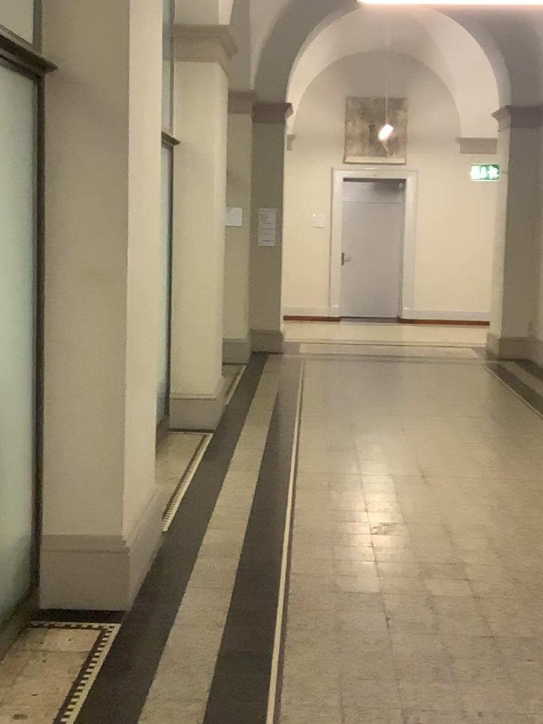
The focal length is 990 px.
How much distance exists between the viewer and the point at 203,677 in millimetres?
3497

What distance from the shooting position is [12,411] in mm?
4021

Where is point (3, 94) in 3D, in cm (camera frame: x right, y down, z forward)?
(-98, -97, 356)

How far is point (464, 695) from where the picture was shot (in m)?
3.39

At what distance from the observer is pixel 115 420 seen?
4073mm

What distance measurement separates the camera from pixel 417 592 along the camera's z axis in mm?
4285

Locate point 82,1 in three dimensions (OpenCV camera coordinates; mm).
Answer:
(-745, -1417, 3814)

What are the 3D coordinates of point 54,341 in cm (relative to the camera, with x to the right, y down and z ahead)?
(-87, -8, 402)

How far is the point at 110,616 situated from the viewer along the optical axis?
13.1ft

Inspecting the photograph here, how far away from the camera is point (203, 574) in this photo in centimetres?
447

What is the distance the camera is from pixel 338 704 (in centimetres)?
332

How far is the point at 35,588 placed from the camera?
164 inches
